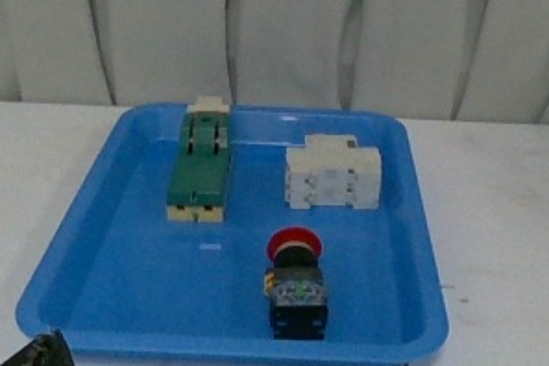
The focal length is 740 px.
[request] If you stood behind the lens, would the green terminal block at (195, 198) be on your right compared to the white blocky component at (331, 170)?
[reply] No.
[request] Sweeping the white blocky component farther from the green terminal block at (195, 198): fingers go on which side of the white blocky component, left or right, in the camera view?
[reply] Left.
